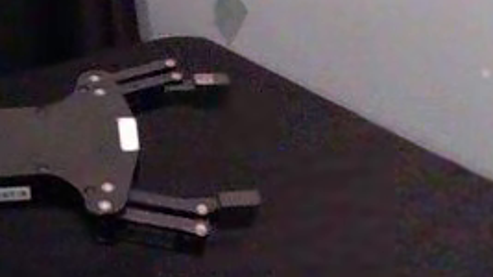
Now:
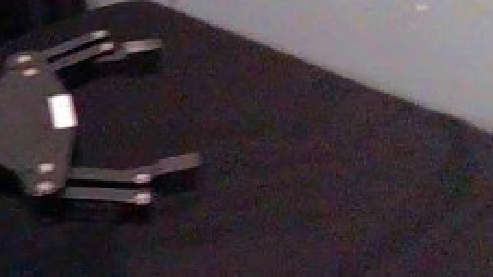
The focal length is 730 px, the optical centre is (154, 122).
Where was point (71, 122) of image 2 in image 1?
[135, 146]
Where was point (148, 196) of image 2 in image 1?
[205, 228]
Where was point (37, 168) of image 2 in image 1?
[99, 187]
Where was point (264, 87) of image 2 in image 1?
[316, 134]
